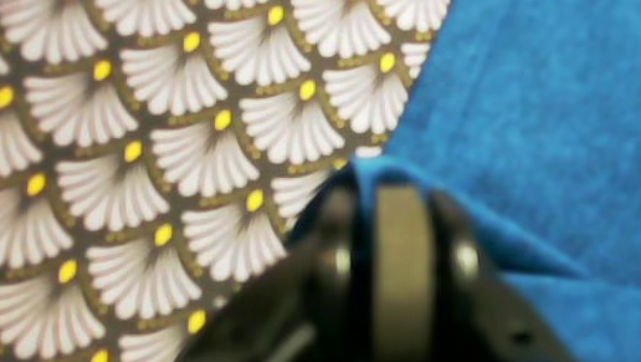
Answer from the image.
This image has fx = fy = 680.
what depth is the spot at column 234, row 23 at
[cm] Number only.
22.8

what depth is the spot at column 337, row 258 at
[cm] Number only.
9.8

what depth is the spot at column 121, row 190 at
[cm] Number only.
20.6

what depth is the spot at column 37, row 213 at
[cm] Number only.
20.2

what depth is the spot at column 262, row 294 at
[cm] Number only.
9.4

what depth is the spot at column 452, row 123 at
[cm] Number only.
21.9

